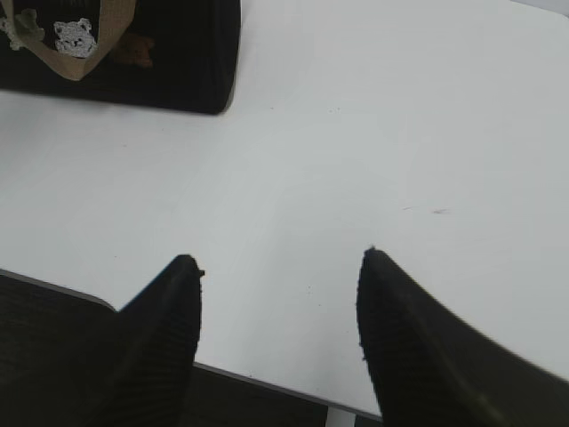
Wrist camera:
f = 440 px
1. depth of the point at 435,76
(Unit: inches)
Looks like 19 inches.
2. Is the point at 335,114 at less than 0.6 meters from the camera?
yes
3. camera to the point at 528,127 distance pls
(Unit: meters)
I'd say 0.46 meters.
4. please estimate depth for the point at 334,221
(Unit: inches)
15 inches, roughly.
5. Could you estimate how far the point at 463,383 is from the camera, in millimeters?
Estimated at 64 millimeters.
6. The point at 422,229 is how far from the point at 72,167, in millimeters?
310 millimeters or so.
